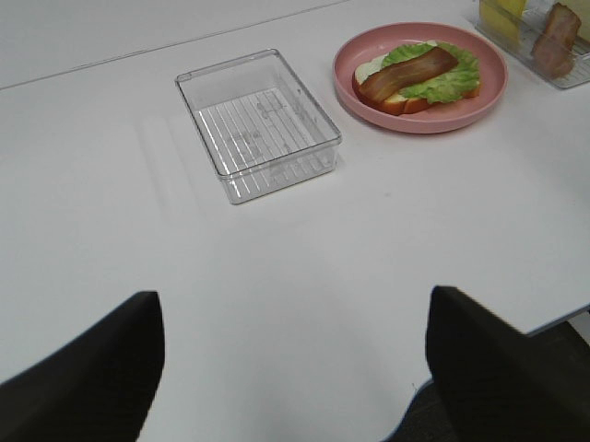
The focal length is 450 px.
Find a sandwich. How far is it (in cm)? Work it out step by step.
Pixel: (420, 75)
Opposite edges: (355, 93), (478, 60)
Size in pixels = √((478 - 355)² + (93 - 60)²) = 127 px
True size ≈ 15.5 cm
Distance from the camera = focal length × true size / size in pixels = 450 × 15.5 / 127 = 54.9 cm
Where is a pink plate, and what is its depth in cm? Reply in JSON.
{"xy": [375, 41], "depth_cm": 62.9}
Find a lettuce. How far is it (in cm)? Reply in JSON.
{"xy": [445, 87], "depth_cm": 53.9}
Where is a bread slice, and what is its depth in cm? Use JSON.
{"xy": [396, 105], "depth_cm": 53.3}
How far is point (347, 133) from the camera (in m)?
0.536
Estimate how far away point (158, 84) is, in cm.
61.8
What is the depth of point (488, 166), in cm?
48.9
